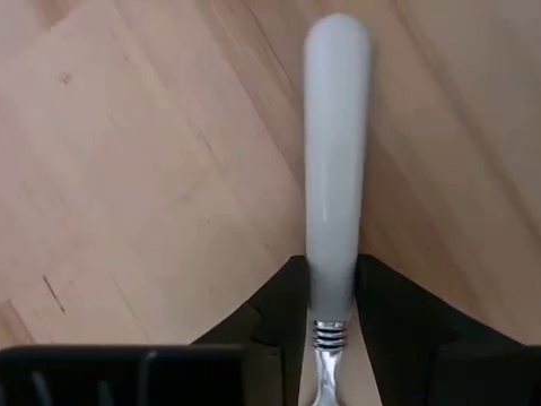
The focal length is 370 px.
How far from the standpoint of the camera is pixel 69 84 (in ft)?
0.382

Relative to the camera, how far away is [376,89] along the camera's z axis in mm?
97

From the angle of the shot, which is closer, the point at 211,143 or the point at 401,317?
the point at 401,317

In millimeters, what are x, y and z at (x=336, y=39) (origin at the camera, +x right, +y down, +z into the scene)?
(16, -39, 85)

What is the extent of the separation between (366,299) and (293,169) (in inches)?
1.59

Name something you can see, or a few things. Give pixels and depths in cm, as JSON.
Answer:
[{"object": "white-handled utensil", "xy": [337, 136], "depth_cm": 8.9}, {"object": "white handle", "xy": [332, 296], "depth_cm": 9.7}]

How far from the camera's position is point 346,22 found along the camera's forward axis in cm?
8.6

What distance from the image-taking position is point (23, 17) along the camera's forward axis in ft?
0.386

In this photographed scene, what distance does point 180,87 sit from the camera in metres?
0.109

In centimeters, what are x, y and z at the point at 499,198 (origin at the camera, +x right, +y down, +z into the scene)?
(6.1, -0.1, 9.3)

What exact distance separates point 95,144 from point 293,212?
0.064 m

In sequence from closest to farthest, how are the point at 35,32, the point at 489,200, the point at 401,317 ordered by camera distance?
the point at 401,317 → the point at 489,200 → the point at 35,32

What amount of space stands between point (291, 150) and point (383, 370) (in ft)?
0.199

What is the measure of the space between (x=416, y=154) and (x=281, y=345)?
63 millimetres

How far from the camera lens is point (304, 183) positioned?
103 millimetres

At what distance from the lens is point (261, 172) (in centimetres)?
10.6

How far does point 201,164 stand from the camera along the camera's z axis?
0.359 feet

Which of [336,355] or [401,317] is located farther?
[336,355]
